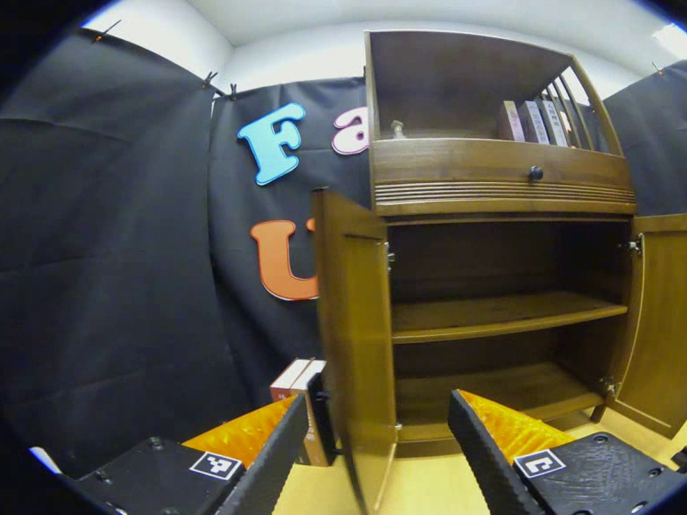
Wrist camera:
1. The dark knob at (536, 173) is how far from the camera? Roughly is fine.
About 37 centimetres.
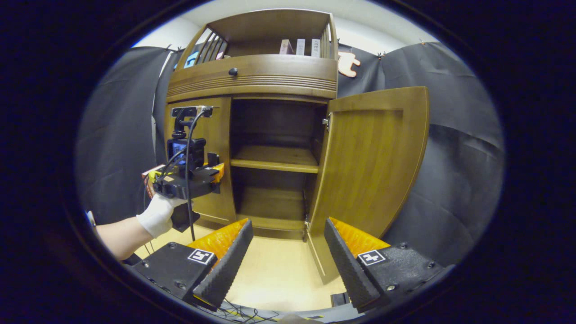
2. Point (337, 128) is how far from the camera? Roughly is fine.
About 32 centimetres.
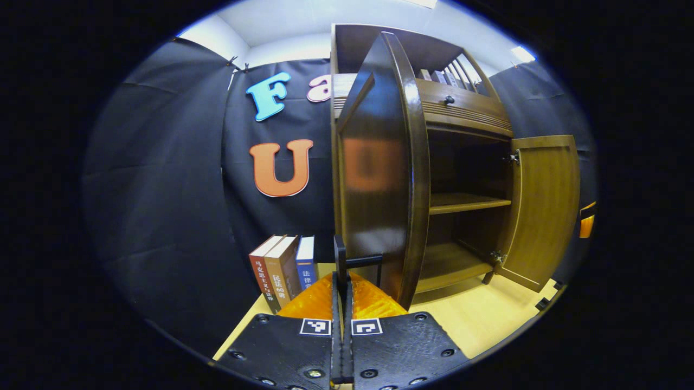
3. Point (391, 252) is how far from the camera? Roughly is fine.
About 13 centimetres.
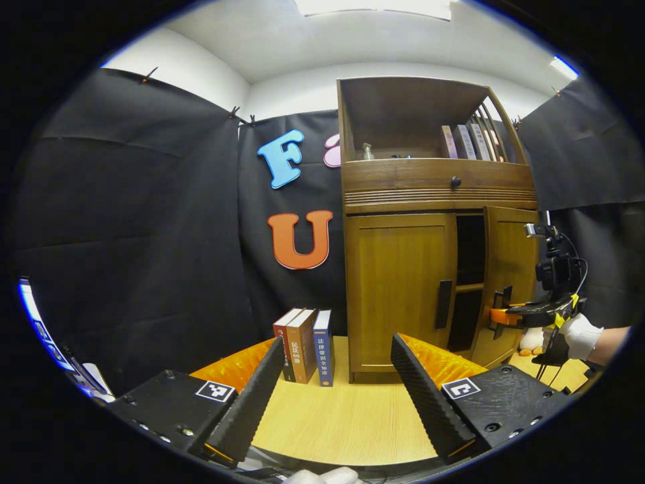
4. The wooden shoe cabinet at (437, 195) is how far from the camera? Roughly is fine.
About 43 centimetres.
